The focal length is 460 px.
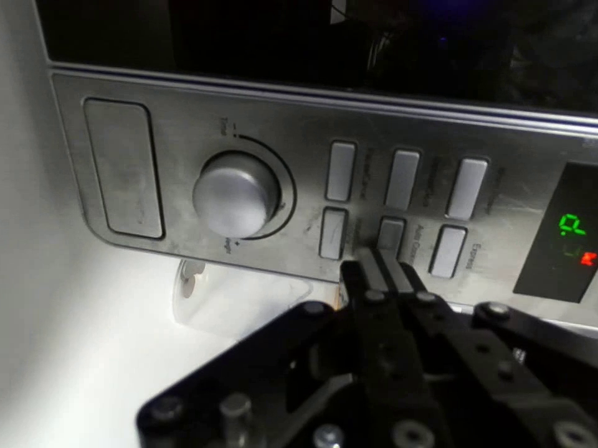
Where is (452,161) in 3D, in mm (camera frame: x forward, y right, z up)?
(149, 50, 20)

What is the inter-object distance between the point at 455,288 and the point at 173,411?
123 millimetres

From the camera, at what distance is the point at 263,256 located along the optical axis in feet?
0.61

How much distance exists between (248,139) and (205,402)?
0.10 metres

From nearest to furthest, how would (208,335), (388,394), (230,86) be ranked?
(388,394)
(230,86)
(208,335)

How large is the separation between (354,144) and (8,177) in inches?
5.42

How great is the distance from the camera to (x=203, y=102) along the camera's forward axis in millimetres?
155

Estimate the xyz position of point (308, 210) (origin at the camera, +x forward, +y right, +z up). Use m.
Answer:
(0.170, 0.004, 0.005)

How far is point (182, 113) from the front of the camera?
0.16 m

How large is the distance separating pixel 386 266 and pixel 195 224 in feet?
0.26

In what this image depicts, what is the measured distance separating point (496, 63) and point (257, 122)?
77 millimetres

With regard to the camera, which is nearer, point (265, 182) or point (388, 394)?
point (388, 394)

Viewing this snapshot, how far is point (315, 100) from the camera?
148 mm

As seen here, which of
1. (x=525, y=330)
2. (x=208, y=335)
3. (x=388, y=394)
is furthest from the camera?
(x=208, y=335)

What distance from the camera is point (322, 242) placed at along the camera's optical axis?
6.92 inches

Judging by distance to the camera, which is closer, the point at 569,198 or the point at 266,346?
the point at 266,346

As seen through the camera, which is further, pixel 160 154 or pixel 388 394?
pixel 160 154

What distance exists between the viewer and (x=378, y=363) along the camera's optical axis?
0.09 m

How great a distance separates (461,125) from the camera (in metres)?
0.14

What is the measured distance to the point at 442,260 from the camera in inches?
6.64

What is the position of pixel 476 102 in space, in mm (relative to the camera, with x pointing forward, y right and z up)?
(141, 55, 37)

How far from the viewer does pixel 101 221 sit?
0.640 ft

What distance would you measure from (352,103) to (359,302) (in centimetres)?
6.4
